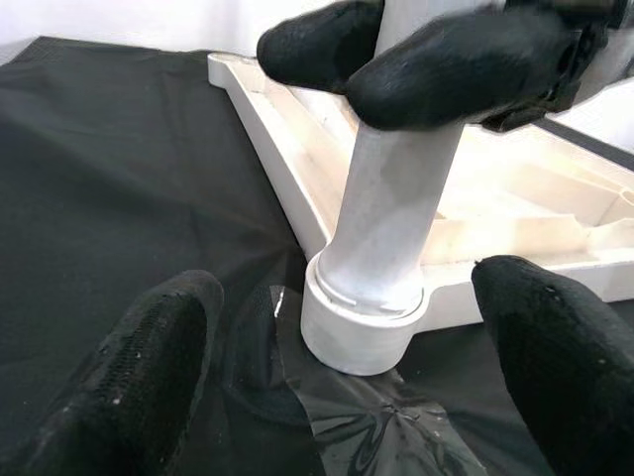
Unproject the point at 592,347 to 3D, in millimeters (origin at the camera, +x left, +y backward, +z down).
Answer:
(-43, -62, 17)

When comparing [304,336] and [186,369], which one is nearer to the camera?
[186,369]

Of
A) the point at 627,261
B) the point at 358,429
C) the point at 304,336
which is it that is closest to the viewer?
the point at 358,429

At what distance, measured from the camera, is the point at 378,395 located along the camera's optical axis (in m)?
0.16

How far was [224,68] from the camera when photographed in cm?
47.2

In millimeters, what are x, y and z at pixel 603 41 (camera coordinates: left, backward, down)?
(-71, -99, -49)

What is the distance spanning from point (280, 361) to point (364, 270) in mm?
54

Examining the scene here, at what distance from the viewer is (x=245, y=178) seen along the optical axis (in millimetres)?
305

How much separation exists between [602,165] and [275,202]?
0.28 meters

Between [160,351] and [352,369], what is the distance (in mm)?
113

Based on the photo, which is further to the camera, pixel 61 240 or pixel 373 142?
pixel 61 240

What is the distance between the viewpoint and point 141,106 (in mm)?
397

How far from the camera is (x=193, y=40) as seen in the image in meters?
0.65

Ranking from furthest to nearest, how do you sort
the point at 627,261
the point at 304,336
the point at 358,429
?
the point at 627,261 > the point at 304,336 > the point at 358,429

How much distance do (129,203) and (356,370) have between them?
6.82 inches

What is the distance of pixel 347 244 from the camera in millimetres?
152

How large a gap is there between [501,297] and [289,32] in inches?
3.88

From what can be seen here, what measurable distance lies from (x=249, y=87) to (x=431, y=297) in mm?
380

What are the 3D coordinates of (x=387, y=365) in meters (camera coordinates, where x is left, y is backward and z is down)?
(-0.029, -0.169, 0.054)

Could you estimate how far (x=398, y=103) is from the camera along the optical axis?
79mm

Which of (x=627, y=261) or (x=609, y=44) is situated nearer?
(x=609, y=44)

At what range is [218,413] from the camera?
14.4 centimetres

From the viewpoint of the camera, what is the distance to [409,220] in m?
0.14
